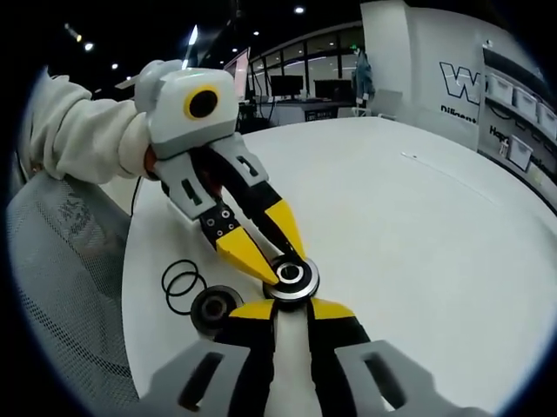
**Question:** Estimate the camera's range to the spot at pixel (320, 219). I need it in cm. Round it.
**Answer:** 20 centimeters

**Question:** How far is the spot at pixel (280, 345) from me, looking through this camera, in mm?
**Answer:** 101 millimeters

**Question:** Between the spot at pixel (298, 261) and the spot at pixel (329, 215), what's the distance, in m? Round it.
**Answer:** 0.09 meters

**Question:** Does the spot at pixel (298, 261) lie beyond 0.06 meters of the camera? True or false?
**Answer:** true

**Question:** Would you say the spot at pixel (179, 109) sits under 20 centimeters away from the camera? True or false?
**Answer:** true

